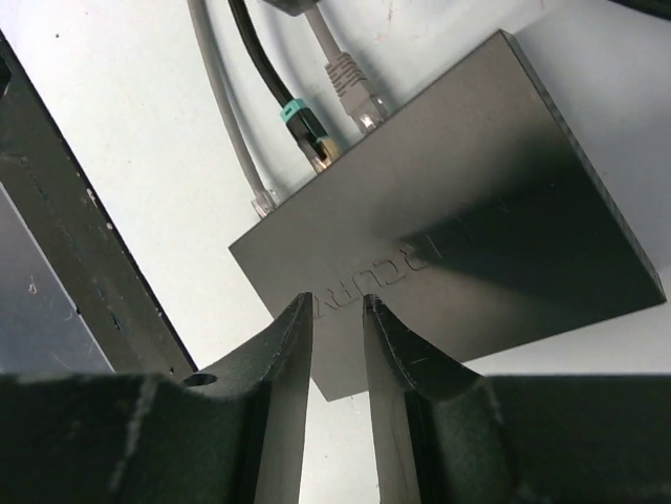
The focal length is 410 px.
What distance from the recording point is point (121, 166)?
286 mm

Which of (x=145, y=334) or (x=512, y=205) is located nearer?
(x=512, y=205)

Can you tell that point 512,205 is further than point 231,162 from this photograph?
No

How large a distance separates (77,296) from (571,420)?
0.44 m

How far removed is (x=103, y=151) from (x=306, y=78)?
7.19 inches

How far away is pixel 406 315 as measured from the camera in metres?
0.18

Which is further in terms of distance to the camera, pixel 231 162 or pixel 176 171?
pixel 176 171

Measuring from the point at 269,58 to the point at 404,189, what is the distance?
98mm

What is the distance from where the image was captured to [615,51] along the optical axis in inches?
5.17

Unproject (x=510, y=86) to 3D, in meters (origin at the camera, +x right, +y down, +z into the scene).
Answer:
(0.053, -0.053, 0.128)

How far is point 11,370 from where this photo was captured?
56.3 cm

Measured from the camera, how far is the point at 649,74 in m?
0.13

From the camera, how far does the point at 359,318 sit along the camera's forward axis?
7.57 inches

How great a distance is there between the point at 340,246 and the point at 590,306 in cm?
9.9

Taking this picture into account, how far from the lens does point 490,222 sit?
0.480ft

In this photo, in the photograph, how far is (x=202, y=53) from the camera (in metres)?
0.21

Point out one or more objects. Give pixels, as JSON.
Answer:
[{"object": "thin grey cable", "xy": [260, 201]}]

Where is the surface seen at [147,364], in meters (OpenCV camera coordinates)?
(-0.170, 0.096, 0.358)
